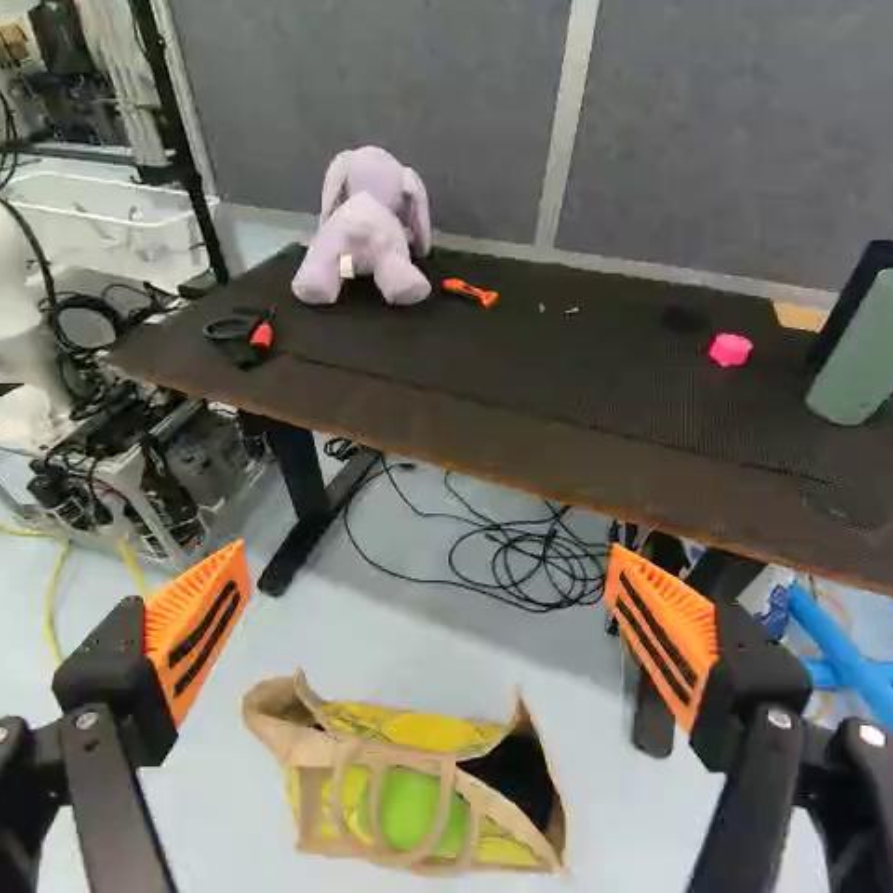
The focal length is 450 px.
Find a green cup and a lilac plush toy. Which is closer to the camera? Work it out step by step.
Green cup: at (892, 345), depth ≈ 48.4 cm
Lilac plush toy: at (365, 246), depth ≈ 75.0 cm
Comparison: 48.4 < 75.0
Answer: green cup
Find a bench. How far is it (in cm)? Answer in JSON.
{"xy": [560, 425], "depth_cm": 55.9}
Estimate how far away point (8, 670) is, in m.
0.969
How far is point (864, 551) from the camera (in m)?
0.429
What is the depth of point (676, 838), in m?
0.768
